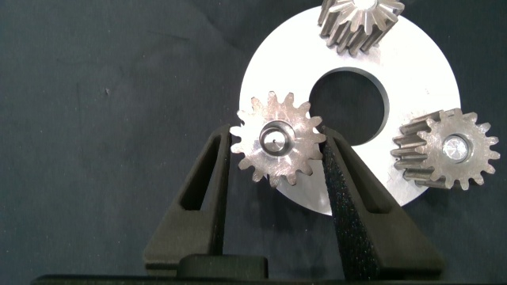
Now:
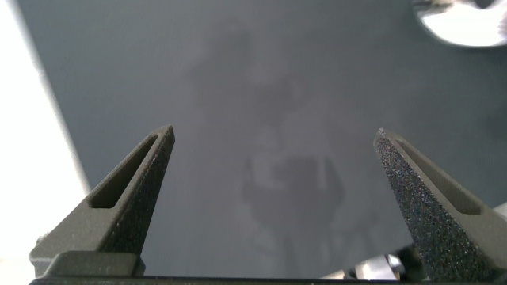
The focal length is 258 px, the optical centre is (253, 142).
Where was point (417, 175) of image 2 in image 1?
on the gripper
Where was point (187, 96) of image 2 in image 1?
out of view
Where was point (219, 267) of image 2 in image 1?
out of view
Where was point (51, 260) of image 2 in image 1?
on the gripper
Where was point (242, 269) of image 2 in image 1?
out of view
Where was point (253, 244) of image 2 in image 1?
out of view
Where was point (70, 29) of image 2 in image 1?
out of view
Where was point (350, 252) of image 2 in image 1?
out of view
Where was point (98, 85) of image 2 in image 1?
out of view
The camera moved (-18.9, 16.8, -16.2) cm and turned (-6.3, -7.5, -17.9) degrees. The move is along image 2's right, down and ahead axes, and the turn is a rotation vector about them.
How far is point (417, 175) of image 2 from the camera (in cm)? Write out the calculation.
In image 1: it moves with the camera, so can't triangulate
Depth ≈ 9.0 cm
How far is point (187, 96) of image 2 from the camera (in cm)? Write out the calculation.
In image 1: out of view, so can't triangulate
Depth ≈ 37.3 cm
